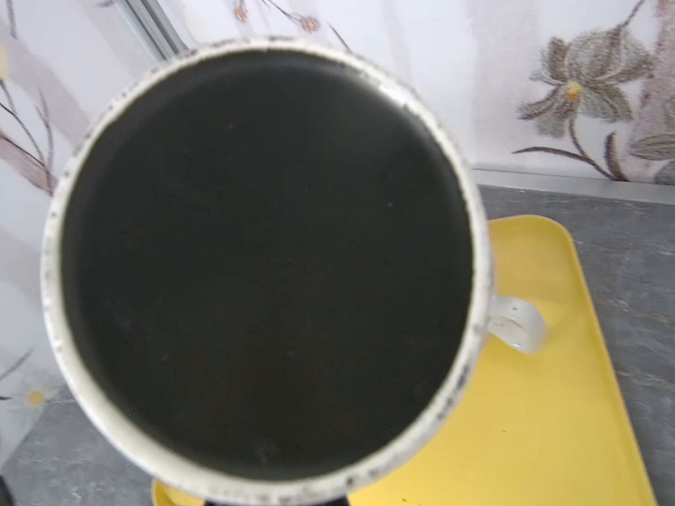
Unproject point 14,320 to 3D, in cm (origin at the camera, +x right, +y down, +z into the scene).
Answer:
(-44.1, 8.6, 46.9)

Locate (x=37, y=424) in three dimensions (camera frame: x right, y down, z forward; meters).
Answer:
(-0.408, 0.219, 0.471)

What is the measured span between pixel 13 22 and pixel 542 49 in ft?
1.862

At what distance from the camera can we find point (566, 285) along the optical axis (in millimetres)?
356

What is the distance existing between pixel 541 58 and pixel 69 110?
0.546 meters

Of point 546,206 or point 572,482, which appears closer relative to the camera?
point 572,482

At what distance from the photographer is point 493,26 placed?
37.6 cm

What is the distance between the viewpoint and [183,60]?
0.066 m

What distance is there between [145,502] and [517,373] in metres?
0.361

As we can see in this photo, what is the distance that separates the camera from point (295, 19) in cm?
45.4

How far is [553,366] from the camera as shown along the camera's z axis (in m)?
0.323

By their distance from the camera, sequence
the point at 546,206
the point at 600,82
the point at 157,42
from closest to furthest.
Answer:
the point at 600,82
the point at 546,206
the point at 157,42

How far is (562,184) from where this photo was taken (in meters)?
0.435

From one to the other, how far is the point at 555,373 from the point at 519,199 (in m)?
0.171

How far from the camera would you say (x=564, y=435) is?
296 millimetres

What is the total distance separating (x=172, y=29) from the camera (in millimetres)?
548

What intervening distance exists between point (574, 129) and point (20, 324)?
2.264ft

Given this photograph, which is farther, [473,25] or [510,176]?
[510,176]

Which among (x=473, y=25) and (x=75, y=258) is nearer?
(x=75, y=258)

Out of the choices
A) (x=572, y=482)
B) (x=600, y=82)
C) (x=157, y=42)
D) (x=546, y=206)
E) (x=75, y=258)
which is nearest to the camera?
(x=75, y=258)

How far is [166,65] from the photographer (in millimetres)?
66

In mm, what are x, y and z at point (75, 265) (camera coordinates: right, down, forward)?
(-45, 2, 61)

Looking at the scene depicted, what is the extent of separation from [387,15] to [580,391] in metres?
0.353
